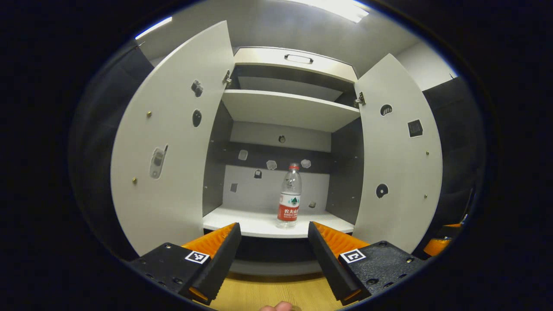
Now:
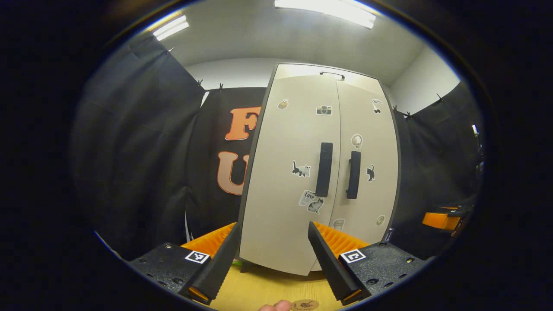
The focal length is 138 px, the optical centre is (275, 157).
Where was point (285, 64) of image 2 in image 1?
[250, 47]
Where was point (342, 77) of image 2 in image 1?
[310, 60]
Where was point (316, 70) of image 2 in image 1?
[283, 53]
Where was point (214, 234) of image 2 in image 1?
on the gripper
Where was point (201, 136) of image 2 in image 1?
hidden
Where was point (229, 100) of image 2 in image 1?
hidden
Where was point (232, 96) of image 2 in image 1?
hidden
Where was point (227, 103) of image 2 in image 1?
hidden
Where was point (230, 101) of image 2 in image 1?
hidden
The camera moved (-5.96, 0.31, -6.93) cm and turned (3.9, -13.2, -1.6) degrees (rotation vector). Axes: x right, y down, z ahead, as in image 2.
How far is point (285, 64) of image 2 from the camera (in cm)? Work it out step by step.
In image 1: (250, 47)
Lens distortion: too large to triangulate
Estimated depth ≈ 52.1 cm
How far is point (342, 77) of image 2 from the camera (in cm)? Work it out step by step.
In image 1: (310, 60)
Lens distortion: too large to triangulate
Estimated depth ≈ 45.7 cm
